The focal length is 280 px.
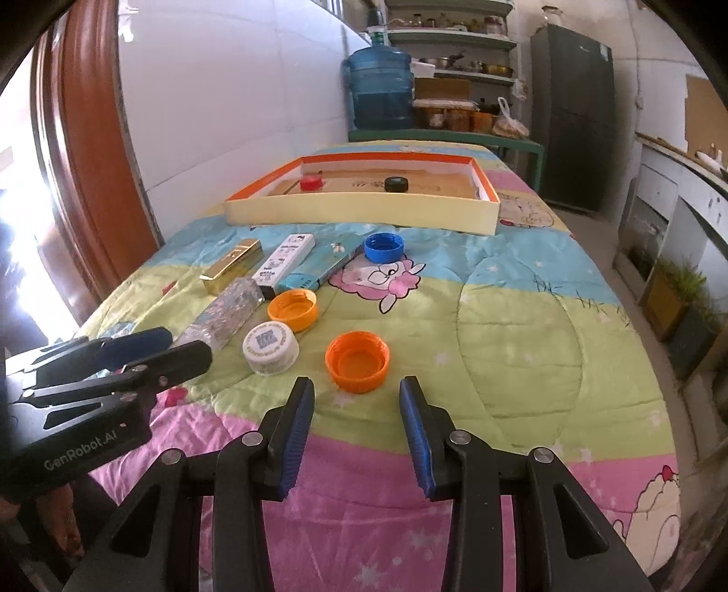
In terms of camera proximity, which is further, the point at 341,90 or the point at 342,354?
the point at 341,90

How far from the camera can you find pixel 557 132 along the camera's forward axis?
127.2 cm

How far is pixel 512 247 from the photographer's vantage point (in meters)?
0.220

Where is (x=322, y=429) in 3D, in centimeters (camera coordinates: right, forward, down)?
(-1.6, 11.6, 5.2)

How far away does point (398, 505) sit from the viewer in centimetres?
8.8

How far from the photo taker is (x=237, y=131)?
0.409 metres

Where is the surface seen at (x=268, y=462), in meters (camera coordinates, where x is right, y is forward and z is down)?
(-0.026, 0.070, 0.043)

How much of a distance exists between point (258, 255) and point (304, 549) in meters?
0.219

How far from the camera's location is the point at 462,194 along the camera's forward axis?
0.311 meters

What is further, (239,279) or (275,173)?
(275,173)

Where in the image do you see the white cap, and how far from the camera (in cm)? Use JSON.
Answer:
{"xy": [271, 346], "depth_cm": 14.0}

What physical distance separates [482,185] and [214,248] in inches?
12.57

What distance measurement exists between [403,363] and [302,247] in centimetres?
13.4

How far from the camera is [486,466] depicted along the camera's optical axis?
0.063 m

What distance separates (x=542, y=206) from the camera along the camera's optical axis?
304 mm

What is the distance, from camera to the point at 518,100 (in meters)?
1.345

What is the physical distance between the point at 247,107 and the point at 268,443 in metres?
0.589

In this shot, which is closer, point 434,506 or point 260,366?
point 434,506
